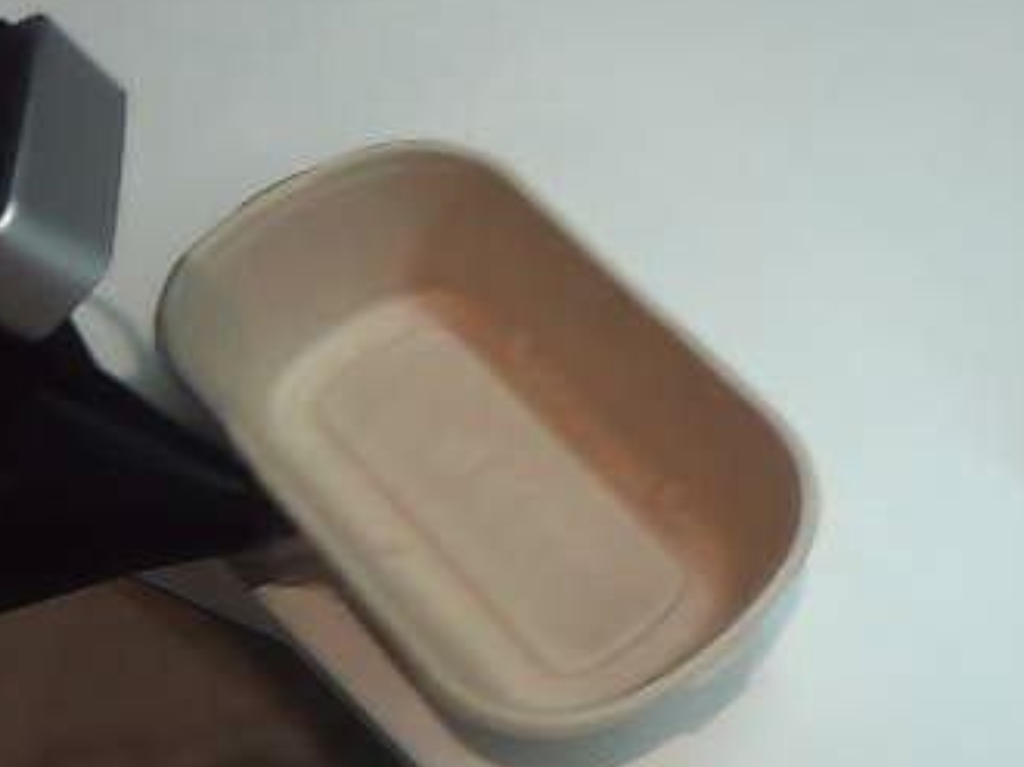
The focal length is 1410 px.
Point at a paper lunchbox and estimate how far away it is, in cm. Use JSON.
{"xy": [758, 454], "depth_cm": 38.4}
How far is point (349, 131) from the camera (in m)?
0.482
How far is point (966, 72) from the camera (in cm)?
50.2
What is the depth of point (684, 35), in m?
0.509
